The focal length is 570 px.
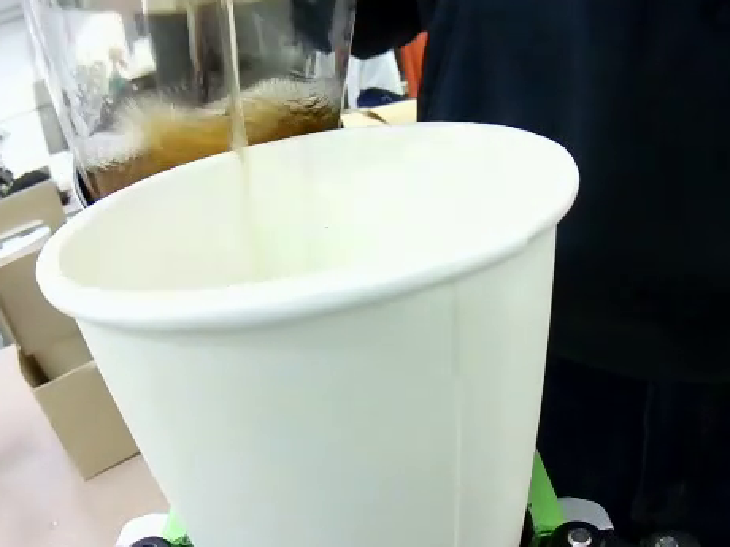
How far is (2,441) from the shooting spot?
475 mm

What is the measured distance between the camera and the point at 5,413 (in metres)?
0.531

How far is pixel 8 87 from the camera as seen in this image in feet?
16.009

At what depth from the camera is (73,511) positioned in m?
0.369

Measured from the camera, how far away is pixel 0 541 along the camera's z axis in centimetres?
34.0

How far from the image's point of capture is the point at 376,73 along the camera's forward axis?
3.482 metres

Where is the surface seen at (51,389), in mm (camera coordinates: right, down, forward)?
(-231, 83, 378)

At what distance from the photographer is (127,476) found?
404 millimetres

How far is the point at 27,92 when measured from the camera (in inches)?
196.74

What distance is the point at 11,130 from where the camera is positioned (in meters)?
4.981

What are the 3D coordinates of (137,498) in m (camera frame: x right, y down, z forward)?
(-0.165, 0.163, 0.377)
